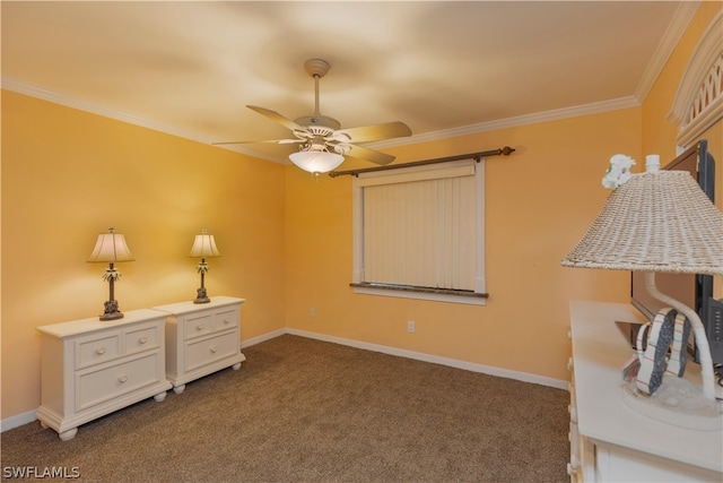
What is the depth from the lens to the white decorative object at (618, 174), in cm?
92.6
